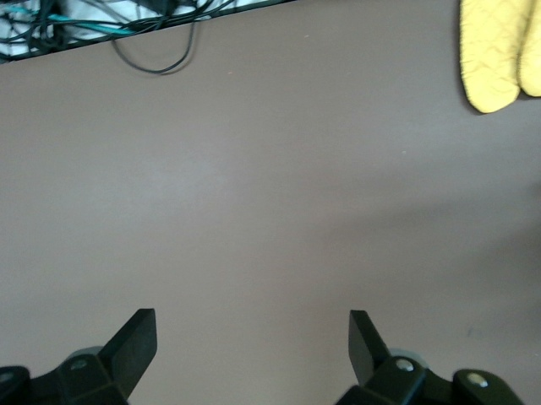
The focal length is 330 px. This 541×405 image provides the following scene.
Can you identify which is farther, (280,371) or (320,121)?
(280,371)

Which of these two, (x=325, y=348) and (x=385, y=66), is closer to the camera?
(x=385, y=66)

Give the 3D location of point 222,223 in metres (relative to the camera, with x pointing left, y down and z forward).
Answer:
(0.096, 0.033, 0.627)

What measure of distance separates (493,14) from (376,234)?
440mm

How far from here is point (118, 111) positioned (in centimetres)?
61.5

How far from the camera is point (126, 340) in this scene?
0.123m

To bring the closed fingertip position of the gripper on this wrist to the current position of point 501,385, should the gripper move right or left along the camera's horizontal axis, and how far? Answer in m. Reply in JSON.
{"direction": "right", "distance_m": 0.078}

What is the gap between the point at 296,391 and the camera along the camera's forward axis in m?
0.654

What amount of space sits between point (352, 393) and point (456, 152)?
24.91 inches

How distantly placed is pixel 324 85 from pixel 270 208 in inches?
9.85

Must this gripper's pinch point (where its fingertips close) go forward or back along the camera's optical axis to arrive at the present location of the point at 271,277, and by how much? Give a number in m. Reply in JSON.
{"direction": "forward", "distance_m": 0.470}

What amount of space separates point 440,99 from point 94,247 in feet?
2.357

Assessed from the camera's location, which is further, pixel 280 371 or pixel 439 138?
pixel 280 371

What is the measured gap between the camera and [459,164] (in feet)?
2.005

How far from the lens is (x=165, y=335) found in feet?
2.130

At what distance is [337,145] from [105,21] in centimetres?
48.9

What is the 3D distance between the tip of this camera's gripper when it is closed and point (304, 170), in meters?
0.476

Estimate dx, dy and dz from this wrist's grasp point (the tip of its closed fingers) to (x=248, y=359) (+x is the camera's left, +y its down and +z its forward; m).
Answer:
(0.040, 0.243, 0.486)

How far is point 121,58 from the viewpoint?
0.607 meters

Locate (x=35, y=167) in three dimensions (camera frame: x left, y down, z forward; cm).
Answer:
(45.8, -7.5, 62.7)

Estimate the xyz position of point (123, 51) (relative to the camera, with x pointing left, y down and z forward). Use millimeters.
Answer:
(279, -288, 606)

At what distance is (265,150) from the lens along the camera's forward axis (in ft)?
2.019

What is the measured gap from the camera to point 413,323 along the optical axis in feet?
2.094

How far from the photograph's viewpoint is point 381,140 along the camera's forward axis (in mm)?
611

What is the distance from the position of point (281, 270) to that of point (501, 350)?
18.26 inches
